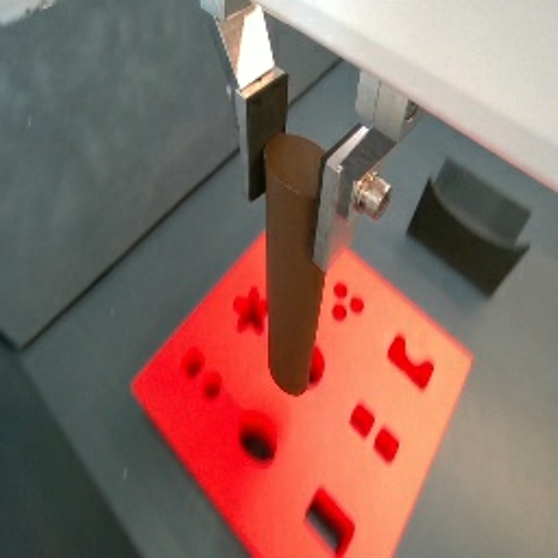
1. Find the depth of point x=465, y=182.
Relative to the camera, point x=465, y=182 sits at a depth of 47.5 cm.
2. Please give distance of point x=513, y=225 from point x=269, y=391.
From point x=513, y=225 to point x=269, y=391 it is 37.7 cm.
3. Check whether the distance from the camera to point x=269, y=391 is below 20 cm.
no
